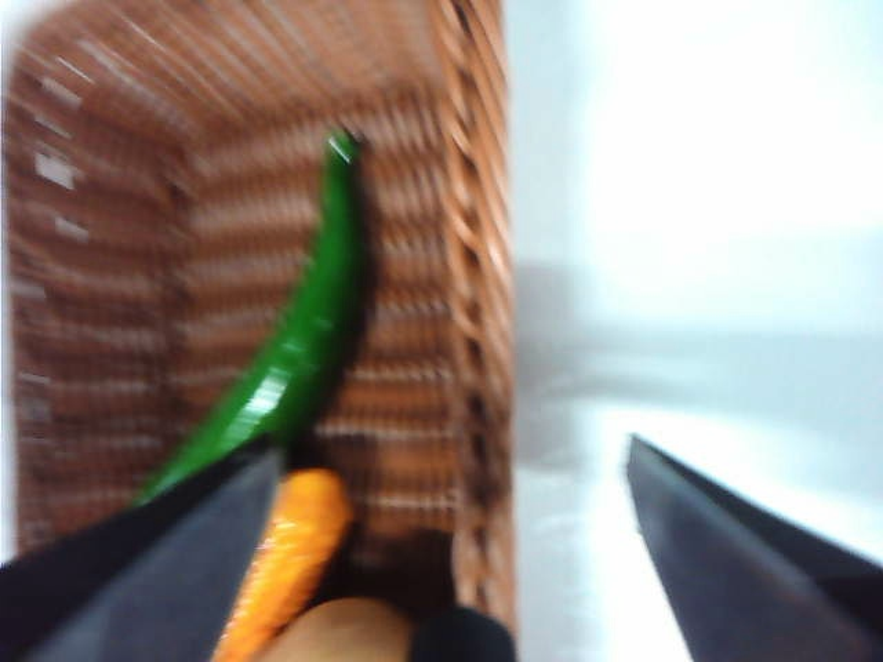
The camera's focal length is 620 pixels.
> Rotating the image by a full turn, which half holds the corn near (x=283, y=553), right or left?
left
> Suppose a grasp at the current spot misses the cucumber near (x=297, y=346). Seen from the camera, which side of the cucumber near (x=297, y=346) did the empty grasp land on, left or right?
right
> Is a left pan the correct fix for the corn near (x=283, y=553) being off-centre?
yes
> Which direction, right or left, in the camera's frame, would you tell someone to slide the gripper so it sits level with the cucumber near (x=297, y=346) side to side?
left
